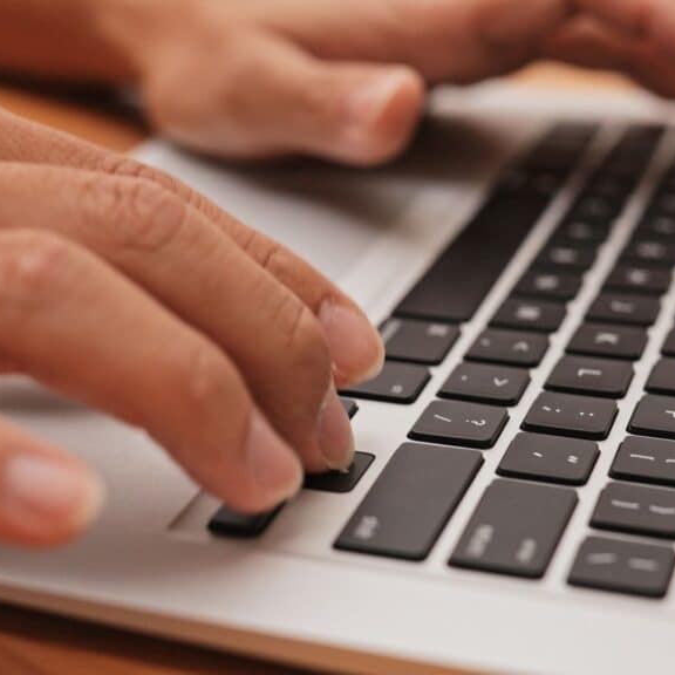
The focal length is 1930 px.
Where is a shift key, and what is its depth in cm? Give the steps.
Pixel: (410, 500)
Edges: (356, 551), (474, 450)
Span in pixels = √((474 − 356)² + (551 − 450)²) = 155 px
Real span ≈ 2.5 cm
Distance from the camera = focal length × real span ÷ span in pixels = 1930 × 2.5 ÷ 155 = 31.1 cm
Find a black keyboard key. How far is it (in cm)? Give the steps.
Pixel: (474, 260)
Edges: (420, 318), (540, 196)
Span in pixels = √((540 − 420)² + (318 − 196)²) = 171 px
Real span ≈ 3.8 cm
Distance from the camera = focal length × real span ÷ span in pixels = 1930 × 3.8 ÷ 171 = 42.9 cm
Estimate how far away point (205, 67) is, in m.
0.52
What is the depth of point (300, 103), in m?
0.48
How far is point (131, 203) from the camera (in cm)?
32.3
